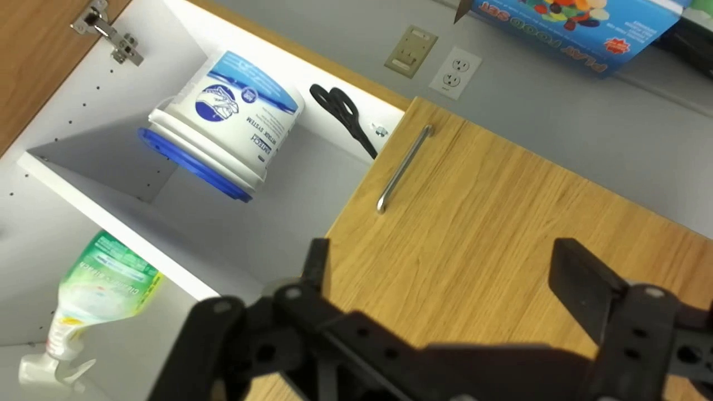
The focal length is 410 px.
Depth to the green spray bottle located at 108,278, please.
57cm

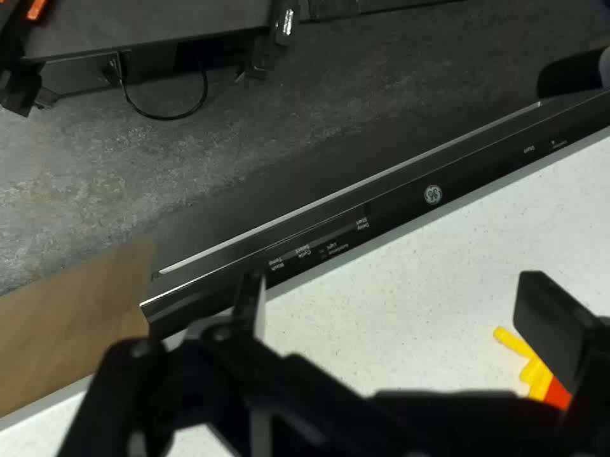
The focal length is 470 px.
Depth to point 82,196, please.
117cm

